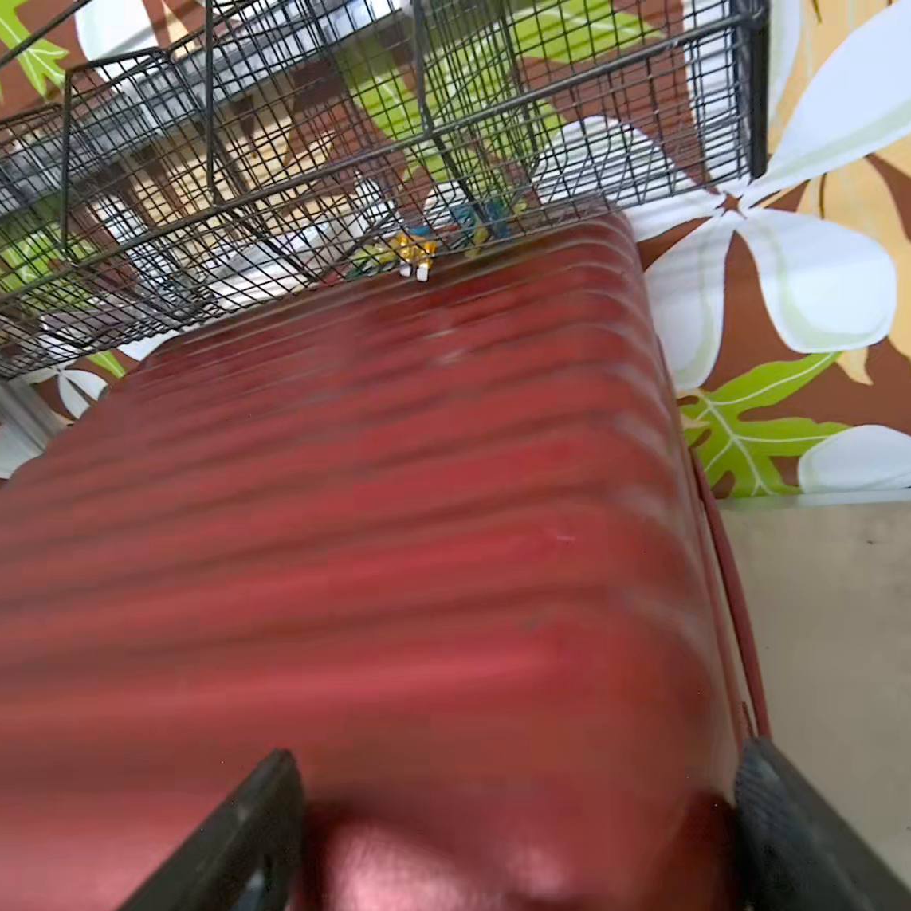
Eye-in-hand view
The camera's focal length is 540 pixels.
In order to align with the suitcase at 359,546, should the arm translate left or right? For the suitcase at 359,546, it's left.
how far do the fingers have to go forward to get to the suitcase at 359,546 The suitcase at 359,546: 63 mm.
